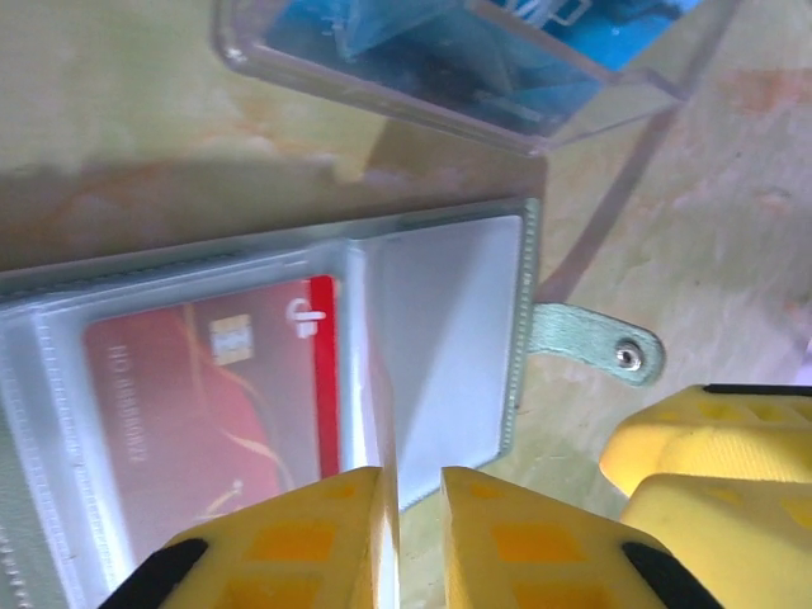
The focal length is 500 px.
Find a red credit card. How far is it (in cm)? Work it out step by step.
Location: (218, 387)
Edges: (107, 443), (336, 393)
Size in the image = √((336 − 107)² + (443 − 393)²) = 234 px
True size ≈ 5.4 cm
Distance = focal length × true size ÷ size in the image = 500 × 5.4 ÷ 234 = 11.5 cm
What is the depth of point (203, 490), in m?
0.116
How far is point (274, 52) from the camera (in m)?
0.099
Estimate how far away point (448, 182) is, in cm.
14.6
